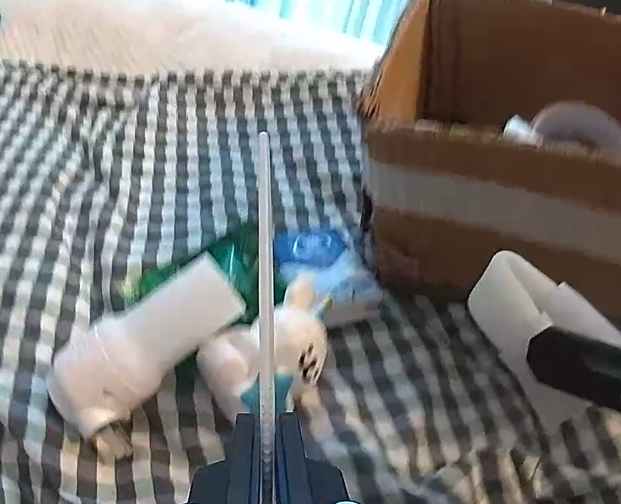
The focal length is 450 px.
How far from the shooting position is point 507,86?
0.367 m

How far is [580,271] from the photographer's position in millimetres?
221

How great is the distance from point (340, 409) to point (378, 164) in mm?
123

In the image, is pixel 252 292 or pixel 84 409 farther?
pixel 252 292

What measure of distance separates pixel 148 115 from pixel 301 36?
0.273 m

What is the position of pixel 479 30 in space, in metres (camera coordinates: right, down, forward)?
(0.149, -0.194, 0.340)

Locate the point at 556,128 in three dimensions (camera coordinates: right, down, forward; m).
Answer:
(0.163, -0.085, 0.260)

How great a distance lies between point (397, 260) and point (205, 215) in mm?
142

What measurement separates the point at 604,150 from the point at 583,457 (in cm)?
19.1

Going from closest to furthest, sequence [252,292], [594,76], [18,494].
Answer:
1. [18,494]
2. [252,292]
3. [594,76]

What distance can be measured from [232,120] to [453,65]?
8.24 inches

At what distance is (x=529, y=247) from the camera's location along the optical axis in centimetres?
22.3

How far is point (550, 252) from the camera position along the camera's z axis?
8.68 inches

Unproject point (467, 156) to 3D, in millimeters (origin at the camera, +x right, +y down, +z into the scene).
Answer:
(73, -45, 199)

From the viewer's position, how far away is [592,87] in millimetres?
332

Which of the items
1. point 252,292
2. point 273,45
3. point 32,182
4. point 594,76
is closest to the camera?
point 252,292

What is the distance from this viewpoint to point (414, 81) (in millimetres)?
338

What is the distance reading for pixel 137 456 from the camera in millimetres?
183

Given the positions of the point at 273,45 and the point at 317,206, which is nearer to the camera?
the point at 317,206

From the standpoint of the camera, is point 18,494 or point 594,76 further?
point 594,76

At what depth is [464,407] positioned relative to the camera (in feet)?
0.767

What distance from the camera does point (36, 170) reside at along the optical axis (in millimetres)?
291

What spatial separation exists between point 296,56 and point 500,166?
34.7 cm
